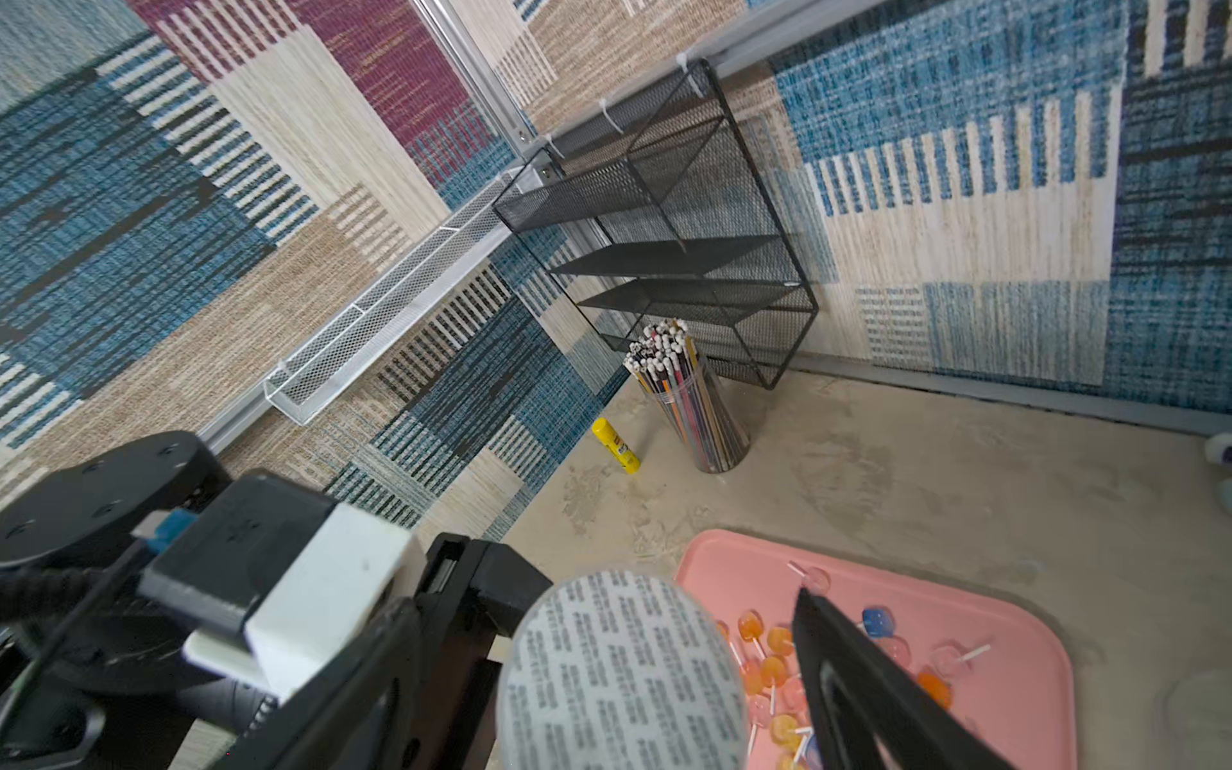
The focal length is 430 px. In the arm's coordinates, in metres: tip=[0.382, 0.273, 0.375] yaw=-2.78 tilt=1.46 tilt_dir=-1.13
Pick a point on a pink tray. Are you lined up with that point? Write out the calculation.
Pink tray: pixel (1016, 696)
Going straight down, the gripper lands at: (621, 637)
Offset right in the image ~ 0.113 m
Offset up in the image ~ 0.084 m, ignoring height (the point only appears below the landing spot because of the viewpoint)
Image right, in the arm's axes = (cos(yaw), sin(yaw)) = (cos(-2.78), sin(-2.78)) = (-0.935, -0.354)
Image up, in the arm's axes = (-sin(yaw), cos(yaw)) = (0.354, -0.935)
Move = offset right * image right + offset up * image up = 0.113 * (-0.935, -0.354) + 0.084 * (0.354, -0.935) = (-0.076, -0.119) m
New position = tip + move = (0.382, 0.273) + (-0.076, -0.119) = (0.306, 0.154) m
Length of the move = sqrt((-0.076)**2 + (-0.119)**2) = 0.141 m
Lined up (within 0.02 m)? 0.141 >= 0.02, so no
